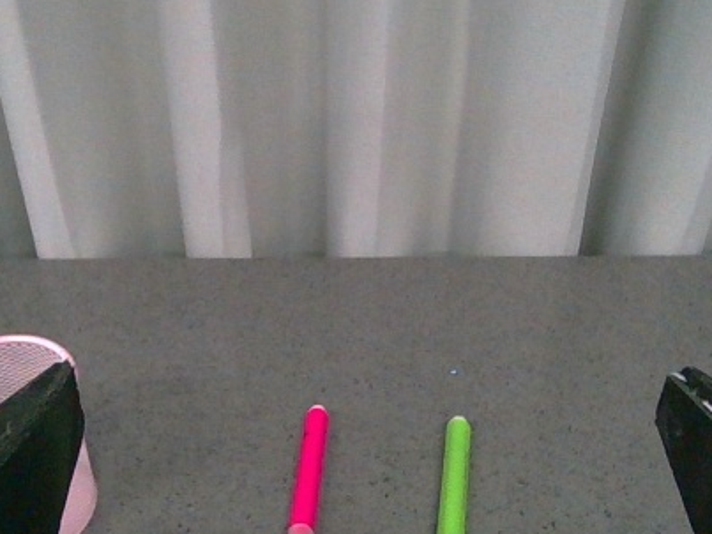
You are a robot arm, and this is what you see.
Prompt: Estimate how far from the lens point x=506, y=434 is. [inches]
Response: 19.2

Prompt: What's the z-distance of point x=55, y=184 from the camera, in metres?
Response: 0.602

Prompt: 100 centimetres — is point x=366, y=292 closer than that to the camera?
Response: Yes.

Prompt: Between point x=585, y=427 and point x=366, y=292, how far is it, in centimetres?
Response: 21.3

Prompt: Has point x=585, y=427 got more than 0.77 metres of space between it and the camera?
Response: No.

